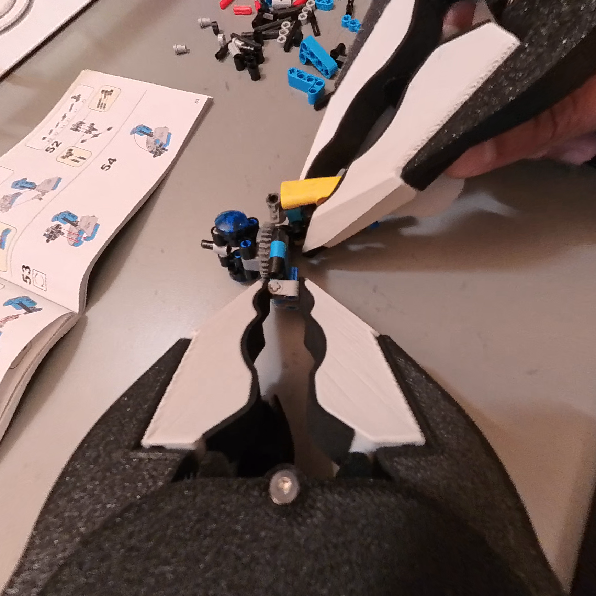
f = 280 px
Q1. Tell me the distance between pixel (1, 89) and pixel (516, 464).
Options: 821 mm | 257 mm | 459 mm | 1468 mm
A1. 459 mm

Q2. What's the camera depth reading for pixel (214, 100)?
Options: 964 mm | 2034 mm | 456 mm | 216 mm
A2. 216 mm

Q3. Is pixel (393, 41) further away from the camera than pixel (102, 272)?
Options: Yes | No
A3. No

Q4. Pixel (214, 100) from pixel (393, 41), distance?
Options: 541 mm | 157 mm | 84 mm | 291 mm
A4. 157 mm

